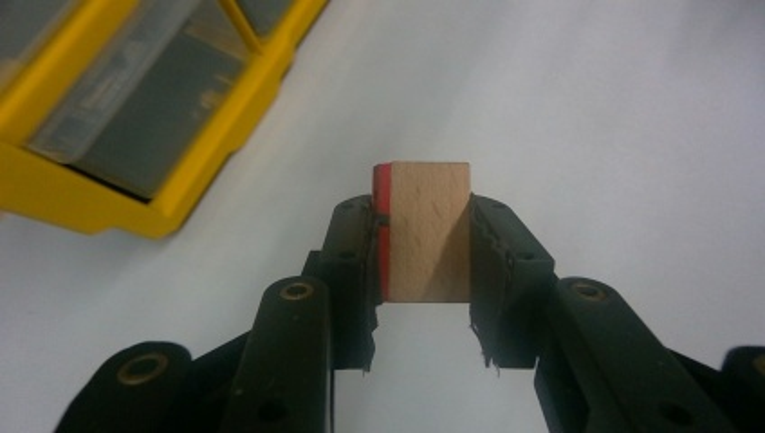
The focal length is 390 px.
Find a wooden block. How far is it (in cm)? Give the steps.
Position in the image: (428, 258)
Edge pixels: (427, 302), (429, 163)
Size in pixels = √((429 − 427)² + (302 − 163)²) = 139 px
Actual size ≈ 3.1 cm
Depth = focal length × actual size ÷ size in pixels = 390 × 3.1 ÷ 139 = 8.7 cm
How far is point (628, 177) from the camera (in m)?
0.231
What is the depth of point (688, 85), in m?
0.242
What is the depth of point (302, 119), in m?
0.269
